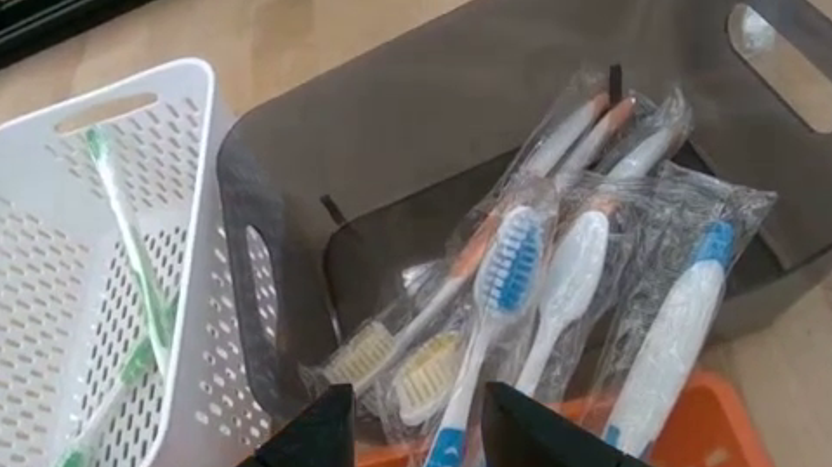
forward reach from the jaw tips to the white basket at column 13, row 299:
17.2cm
